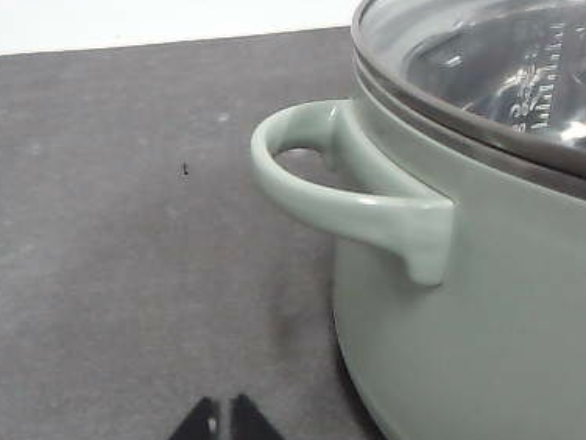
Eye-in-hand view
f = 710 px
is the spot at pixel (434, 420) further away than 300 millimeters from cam Nope
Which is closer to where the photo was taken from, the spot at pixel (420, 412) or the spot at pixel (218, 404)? The spot at pixel (420, 412) is closer to the camera.
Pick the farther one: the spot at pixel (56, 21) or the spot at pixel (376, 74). The farther one is the spot at pixel (56, 21).
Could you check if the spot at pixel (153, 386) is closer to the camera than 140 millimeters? Nope
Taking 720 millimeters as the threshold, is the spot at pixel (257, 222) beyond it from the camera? Nope
